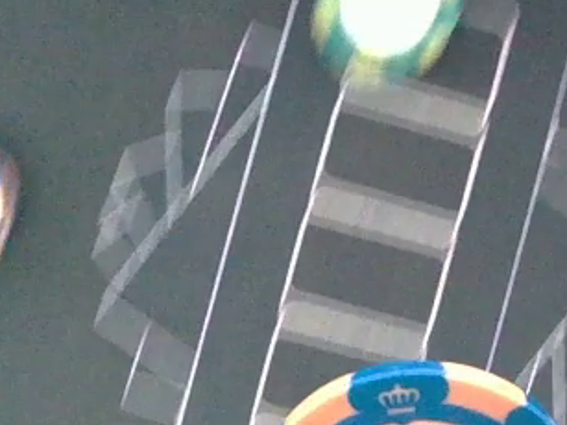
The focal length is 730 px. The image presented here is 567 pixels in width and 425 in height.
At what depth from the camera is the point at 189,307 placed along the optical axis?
224 millimetres

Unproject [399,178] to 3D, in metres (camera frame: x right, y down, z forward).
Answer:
(0.036, -0.010, 0.218)

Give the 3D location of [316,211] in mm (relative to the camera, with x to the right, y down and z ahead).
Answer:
(11, 0, 220)

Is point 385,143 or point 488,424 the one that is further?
point 385,143

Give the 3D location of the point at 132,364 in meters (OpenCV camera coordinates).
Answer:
(-0.045, 0.046, 0.225)

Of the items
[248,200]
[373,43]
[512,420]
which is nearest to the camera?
[512,420]

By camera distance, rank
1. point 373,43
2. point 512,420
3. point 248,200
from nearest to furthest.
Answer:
point 512,420, point 373,43, point 248,200

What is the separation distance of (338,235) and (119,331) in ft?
0.236

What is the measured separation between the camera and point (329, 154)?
220mm

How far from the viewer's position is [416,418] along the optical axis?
0.262 ft

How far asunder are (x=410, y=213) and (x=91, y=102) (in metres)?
0.102

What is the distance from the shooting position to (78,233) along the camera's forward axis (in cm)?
22.8

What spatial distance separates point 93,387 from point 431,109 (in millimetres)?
132

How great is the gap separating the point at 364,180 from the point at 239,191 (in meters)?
0.038

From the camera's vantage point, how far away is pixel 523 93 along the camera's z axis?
214 mm

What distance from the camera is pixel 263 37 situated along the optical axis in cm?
22.3

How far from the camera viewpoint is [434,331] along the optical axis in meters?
0.215

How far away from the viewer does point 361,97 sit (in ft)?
0.720

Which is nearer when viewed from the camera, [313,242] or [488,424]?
[488,424]

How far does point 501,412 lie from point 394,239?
14.1 cm

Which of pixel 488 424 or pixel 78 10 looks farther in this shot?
pixel 78 10

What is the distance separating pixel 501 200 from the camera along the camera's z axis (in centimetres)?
21.4

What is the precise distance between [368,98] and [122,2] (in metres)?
0.079
